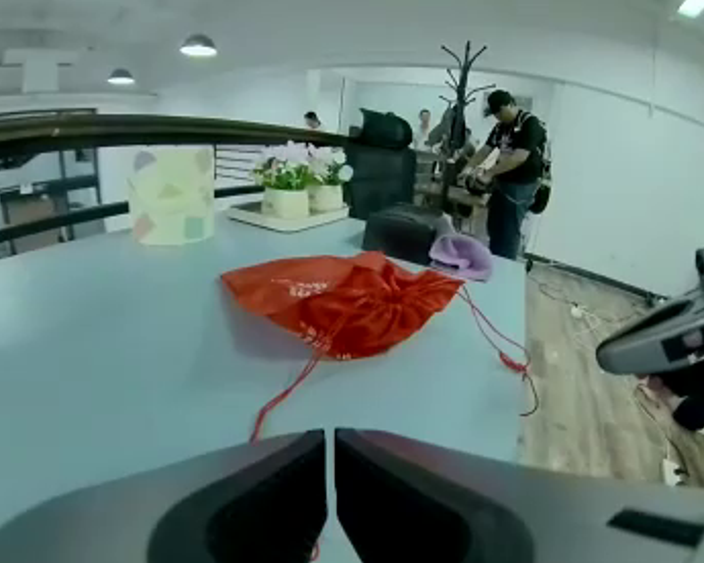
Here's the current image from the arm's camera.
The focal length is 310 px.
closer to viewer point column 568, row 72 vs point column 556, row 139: point column 568, row 72
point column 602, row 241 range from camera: 10.6 feet
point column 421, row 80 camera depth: 13.7 feet
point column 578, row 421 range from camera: 4.1 feet
